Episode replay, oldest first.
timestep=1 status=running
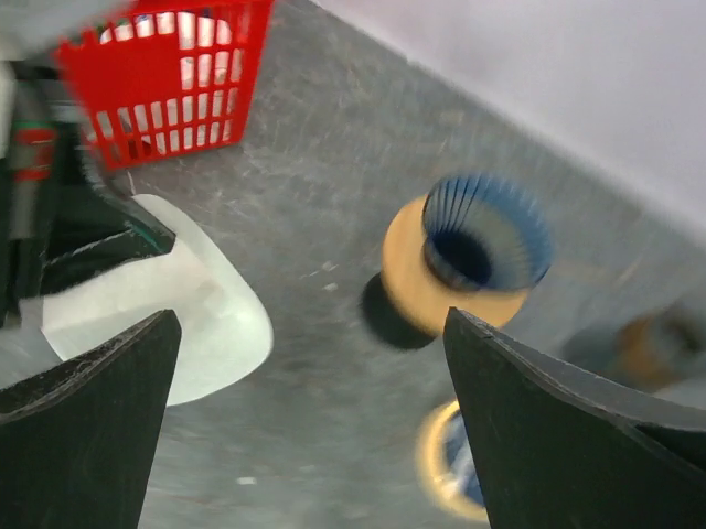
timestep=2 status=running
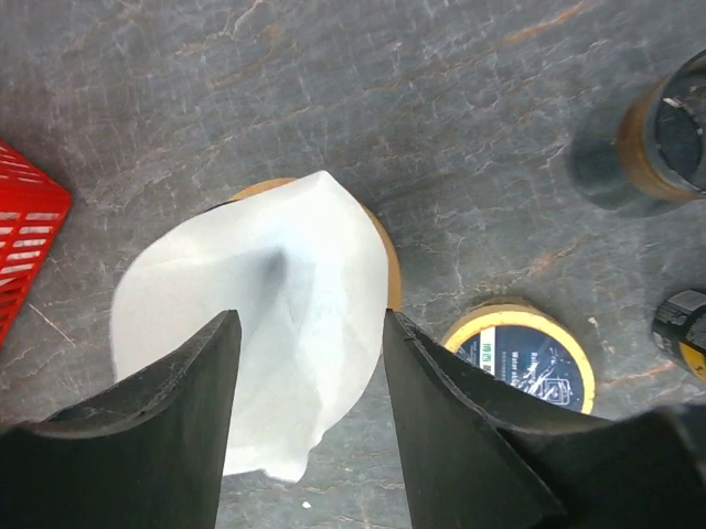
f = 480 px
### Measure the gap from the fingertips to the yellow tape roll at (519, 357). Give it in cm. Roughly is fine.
My estimate: 24 centimetres.

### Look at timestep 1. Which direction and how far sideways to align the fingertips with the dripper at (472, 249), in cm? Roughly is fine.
13 centimetres right.

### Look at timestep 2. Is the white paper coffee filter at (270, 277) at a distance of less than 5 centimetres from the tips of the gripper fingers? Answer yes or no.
Yes.

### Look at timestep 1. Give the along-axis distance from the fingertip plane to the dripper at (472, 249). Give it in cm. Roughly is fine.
About 17 centimetres.

